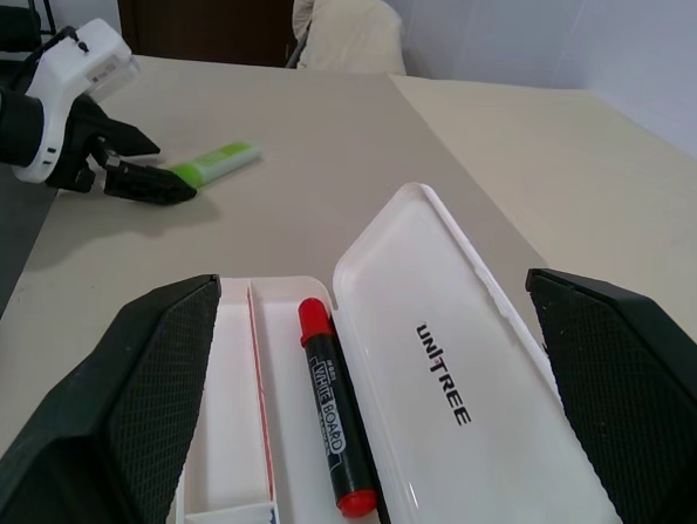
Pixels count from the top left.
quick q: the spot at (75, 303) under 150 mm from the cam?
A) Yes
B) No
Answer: B) No
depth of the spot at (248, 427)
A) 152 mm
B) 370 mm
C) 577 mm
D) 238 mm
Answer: D) 238 mm
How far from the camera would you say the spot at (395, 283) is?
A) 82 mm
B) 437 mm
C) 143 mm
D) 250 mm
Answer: D) 250 mm
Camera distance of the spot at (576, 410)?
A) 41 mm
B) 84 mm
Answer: B) 84 mm
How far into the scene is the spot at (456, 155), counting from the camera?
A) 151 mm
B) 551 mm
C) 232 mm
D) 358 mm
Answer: B) 551 mm
